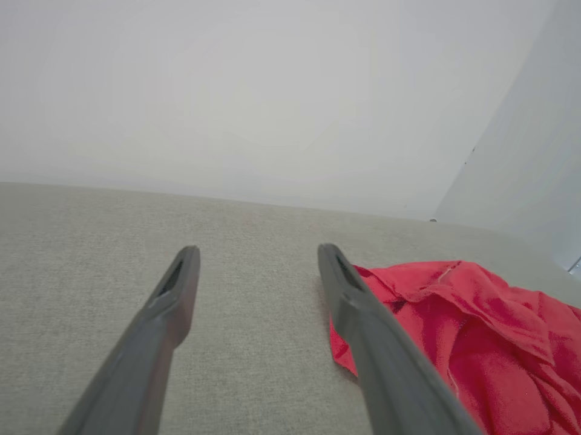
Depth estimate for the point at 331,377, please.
237 millimetres
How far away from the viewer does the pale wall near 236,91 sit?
507 millimetres
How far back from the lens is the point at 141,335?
67 millimetres
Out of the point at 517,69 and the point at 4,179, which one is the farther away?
the point at 517,69
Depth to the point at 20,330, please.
198 millimetres
